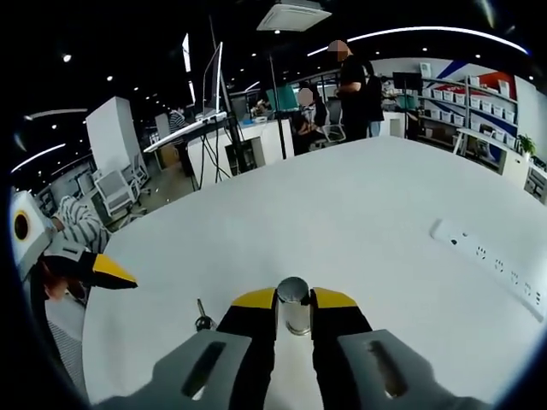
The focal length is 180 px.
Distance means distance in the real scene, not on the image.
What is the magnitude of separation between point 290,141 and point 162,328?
6.923 feet

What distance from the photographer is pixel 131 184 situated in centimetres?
169.5

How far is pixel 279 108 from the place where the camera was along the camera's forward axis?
152.9cm

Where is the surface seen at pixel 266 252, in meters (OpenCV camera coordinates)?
(-0.024, 0.055, 0.226)

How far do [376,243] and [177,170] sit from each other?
4.897 m

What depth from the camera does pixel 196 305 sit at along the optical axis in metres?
0.164

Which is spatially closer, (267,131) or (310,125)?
(267,131)

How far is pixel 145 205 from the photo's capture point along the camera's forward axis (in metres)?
2.442

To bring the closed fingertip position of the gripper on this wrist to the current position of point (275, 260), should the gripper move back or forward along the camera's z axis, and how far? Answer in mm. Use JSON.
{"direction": "forward", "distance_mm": 88}

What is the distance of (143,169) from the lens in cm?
299.5

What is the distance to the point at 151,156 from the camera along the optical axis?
372.9cm

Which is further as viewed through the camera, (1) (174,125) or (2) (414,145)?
(1) (174,125)

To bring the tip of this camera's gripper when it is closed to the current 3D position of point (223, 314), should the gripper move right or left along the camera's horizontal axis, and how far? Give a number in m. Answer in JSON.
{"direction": "left", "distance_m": 0.067}

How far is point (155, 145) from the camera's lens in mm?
380

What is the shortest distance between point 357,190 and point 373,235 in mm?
127

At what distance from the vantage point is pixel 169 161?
4.010 m

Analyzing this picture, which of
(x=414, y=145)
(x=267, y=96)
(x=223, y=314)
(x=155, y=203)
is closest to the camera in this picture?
(x=223, y=314)

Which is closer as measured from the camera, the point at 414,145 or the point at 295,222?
the point at 295,222

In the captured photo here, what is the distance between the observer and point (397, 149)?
0.539 metres

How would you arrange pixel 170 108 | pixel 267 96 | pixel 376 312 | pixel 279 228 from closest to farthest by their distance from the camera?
1. pixel 376 312
2. pixel 279 228
3. pixel 267 96
4. pixel 170 108

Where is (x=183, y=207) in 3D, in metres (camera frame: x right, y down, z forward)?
(-0.238, -0.003, 0.376)

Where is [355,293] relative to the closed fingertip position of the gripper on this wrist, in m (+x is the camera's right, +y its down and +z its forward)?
(0.066, 0.022, 0.032)

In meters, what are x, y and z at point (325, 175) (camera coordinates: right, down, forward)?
(0.092, -0.078, 0.404)

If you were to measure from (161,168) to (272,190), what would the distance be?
16.864 feet

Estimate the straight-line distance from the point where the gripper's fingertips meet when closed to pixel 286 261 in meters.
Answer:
0.083

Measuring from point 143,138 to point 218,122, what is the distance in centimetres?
456.4

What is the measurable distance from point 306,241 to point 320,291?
0.424 feet
